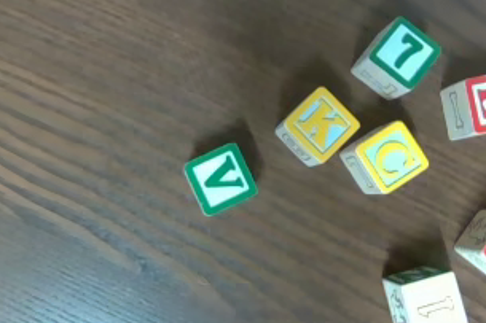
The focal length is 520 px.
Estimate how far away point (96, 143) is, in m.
0.30
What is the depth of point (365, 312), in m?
0.30
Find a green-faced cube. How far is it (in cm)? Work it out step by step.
Position in the image: (219, 174)
Edge pixels: (193, 192), (247, 167)
Span in the image = √((247 - 193)² + (192 - 167)²) = 60 px
Physical span ≈ 3.1 cm
Distance from the camera = focal length × physical span / span in the image = 520 × 3.1 / 60 = 26.9 cm
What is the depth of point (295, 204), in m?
0.30
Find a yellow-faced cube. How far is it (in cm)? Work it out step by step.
Position in the image: (317, 128)
Edge pixels: (293, 151), (340, 105)
Span in the image = √((340 - 293)² + (151 - 105)²) = 66 px
Physical span ≈ 3.4 cm
Distance from the camera = focal length × physical span / span in the image = 520 × 3.4 / 66 = 26.8 cm
